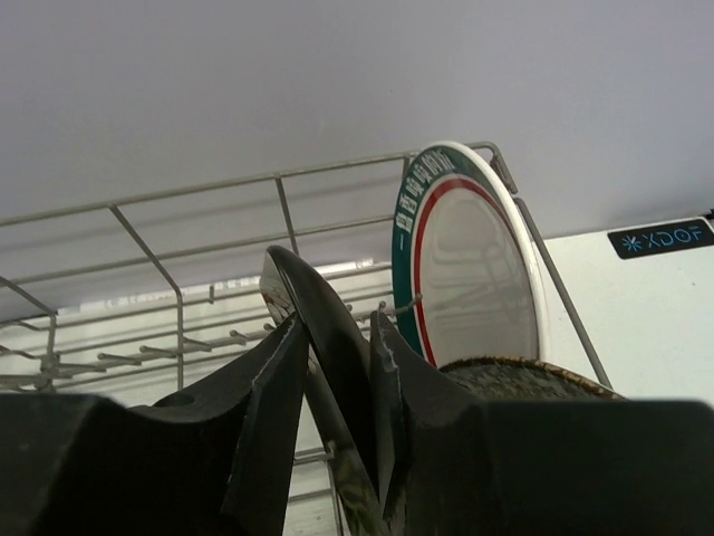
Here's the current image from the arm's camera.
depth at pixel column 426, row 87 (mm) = 289
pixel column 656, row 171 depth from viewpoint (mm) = 402
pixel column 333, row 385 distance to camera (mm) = 133
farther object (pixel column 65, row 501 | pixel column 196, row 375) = pixel column 196, row 375
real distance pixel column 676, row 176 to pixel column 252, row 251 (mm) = 410
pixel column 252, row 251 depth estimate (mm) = 408
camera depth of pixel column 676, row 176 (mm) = 414
